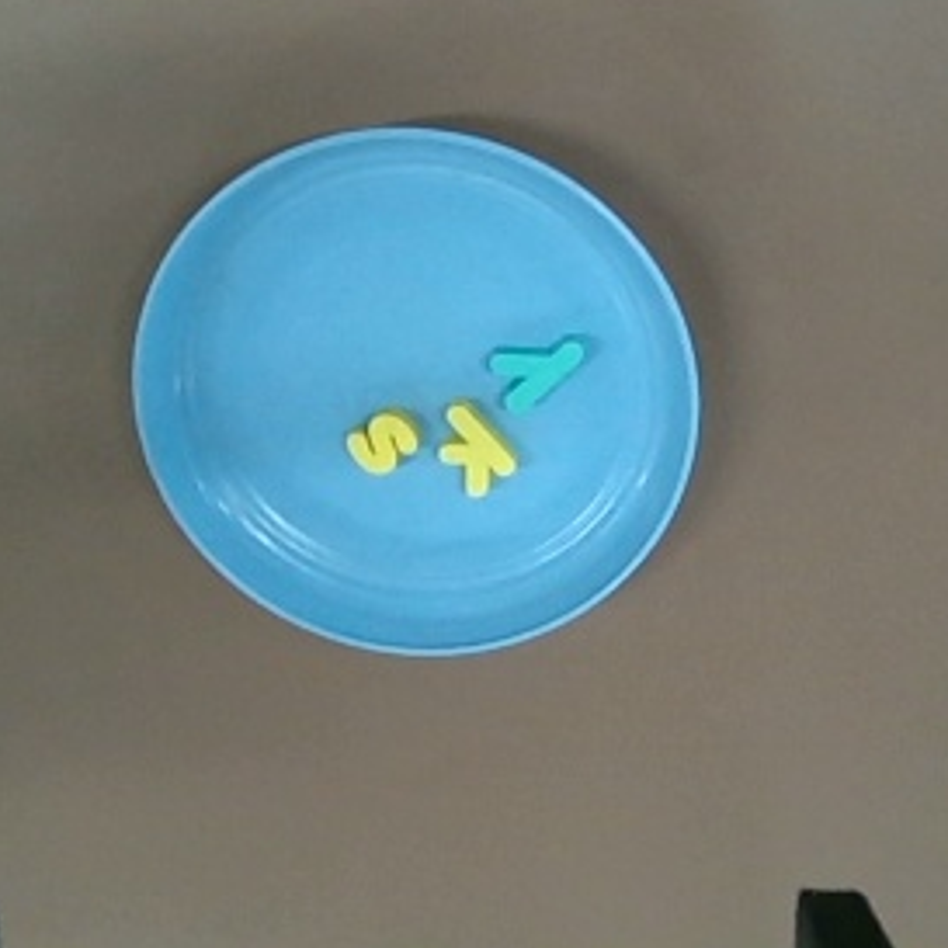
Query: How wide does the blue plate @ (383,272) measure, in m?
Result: 0.196m.
